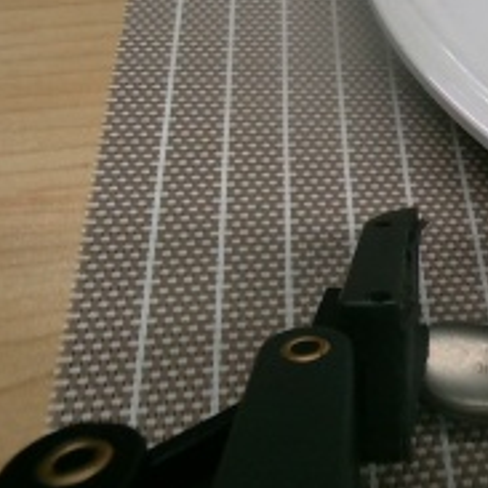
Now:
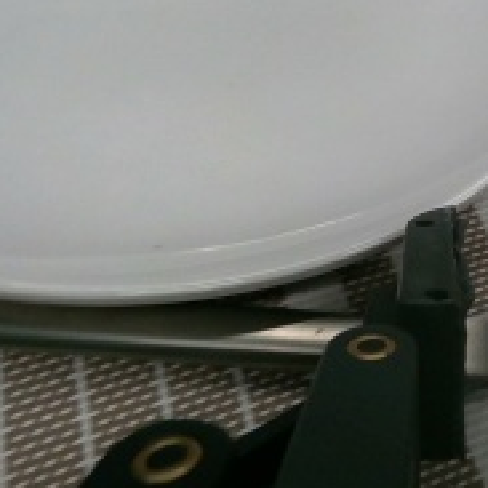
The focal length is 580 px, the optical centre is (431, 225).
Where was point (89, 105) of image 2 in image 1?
out of view
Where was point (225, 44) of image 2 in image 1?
out of view
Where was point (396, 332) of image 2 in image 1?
on the gripper
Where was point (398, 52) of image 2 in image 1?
out of view
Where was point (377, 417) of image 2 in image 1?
on the gripper
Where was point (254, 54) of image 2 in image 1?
out of view
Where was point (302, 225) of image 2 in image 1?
out of view
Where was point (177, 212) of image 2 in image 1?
out of view
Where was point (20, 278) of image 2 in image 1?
out of view
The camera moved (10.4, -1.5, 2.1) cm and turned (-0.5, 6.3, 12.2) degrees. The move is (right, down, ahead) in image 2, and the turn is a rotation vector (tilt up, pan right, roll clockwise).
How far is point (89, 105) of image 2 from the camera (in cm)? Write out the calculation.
In image 1: out of view, so can't triangulate
Estimated depth ~ 12.8 cm
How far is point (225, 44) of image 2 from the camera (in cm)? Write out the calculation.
In image 1: out of view, so can't triangulate
Estimated depth ~ 14.4 cm
